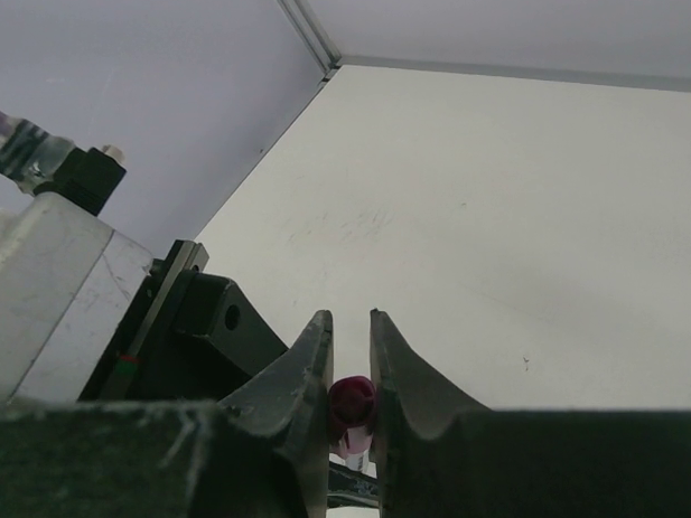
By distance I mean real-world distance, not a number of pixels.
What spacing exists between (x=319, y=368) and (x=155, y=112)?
680 millimetres

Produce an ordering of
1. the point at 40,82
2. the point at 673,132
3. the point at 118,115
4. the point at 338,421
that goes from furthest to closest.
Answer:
the point at 118,115, the point at 40,82, the point at 673,132, the point at 338,421

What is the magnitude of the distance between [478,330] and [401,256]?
0.11 metres

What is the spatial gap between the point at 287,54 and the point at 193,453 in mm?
837

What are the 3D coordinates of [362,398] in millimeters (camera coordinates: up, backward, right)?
(-33, -113, 4)

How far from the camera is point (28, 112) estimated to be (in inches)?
22.93

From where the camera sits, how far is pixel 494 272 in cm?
40.6

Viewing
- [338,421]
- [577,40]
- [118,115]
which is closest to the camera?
[338,421]

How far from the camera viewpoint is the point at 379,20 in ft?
2.16

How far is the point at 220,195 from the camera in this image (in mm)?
799

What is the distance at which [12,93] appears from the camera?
0.57 m

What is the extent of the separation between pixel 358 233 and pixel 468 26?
0.28 meters

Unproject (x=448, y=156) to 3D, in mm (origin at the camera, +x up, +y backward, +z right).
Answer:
(108, -505, 108)

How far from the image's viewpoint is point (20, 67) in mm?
562

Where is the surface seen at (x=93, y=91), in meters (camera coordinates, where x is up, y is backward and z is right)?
(0.214, -0.622, -0.320)

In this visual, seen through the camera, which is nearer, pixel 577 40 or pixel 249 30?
pixel 577 40

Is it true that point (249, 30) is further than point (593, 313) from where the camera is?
Yes

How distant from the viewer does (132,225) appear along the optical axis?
2.366 feet

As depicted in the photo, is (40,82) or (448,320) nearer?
(448,320)

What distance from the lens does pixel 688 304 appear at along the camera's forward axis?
1.048ft

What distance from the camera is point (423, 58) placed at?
656 mm

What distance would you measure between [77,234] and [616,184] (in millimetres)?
399

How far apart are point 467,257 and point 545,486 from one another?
0.41 m
